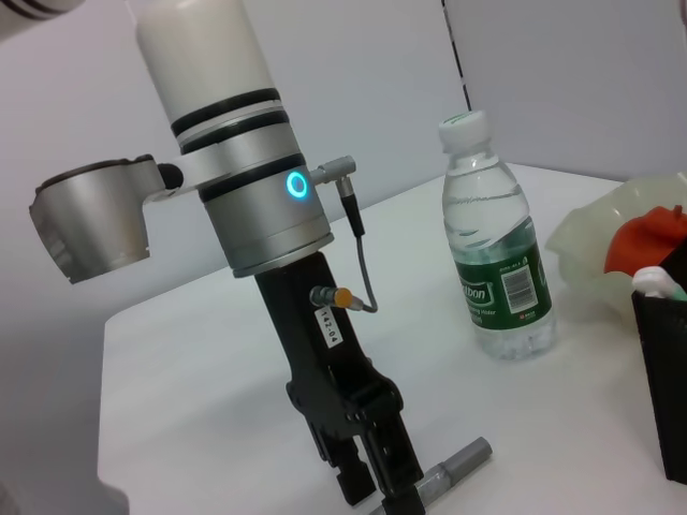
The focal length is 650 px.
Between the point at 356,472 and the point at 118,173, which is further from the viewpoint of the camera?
the point at 356,472

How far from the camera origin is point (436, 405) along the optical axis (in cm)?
46.0

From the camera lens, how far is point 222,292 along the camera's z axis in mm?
838

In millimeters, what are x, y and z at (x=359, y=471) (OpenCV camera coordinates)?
(5, 123, 377)

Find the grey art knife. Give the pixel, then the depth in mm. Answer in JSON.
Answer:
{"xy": [464, 458], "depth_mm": 382}

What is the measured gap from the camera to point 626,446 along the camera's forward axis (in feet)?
1.201

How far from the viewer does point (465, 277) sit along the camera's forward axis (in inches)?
18.40

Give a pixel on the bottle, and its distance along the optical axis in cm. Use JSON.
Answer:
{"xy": [496, 269], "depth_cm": 44.7}

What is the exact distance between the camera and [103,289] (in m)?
0.906

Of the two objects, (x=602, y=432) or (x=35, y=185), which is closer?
(x=602, y=432)

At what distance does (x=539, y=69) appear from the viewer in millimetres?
802

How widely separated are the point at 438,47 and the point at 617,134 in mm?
336

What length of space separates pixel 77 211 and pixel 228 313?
1.616ft

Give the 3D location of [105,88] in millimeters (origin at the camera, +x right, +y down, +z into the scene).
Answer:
(-316, -220, 846)

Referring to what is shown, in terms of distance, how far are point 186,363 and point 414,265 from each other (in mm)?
263

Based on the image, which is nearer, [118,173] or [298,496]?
[118,173]

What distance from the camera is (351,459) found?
0.373m

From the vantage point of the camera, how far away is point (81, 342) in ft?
2.994

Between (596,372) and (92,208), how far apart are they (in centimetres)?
33.1
